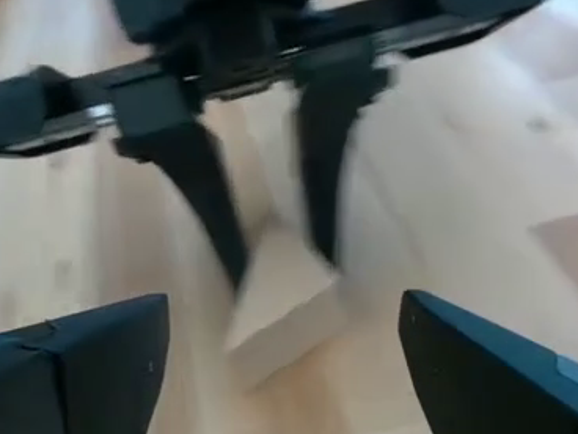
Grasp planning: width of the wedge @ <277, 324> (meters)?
0.039
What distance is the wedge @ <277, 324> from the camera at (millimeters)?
164
